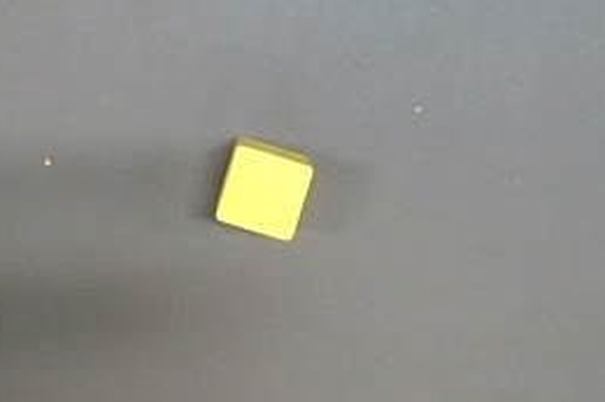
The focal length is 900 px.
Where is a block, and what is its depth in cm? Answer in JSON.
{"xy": [266, 182], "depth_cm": 55.9}
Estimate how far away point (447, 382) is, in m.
0.62
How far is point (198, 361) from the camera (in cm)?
62.8
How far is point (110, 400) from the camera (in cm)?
63.4
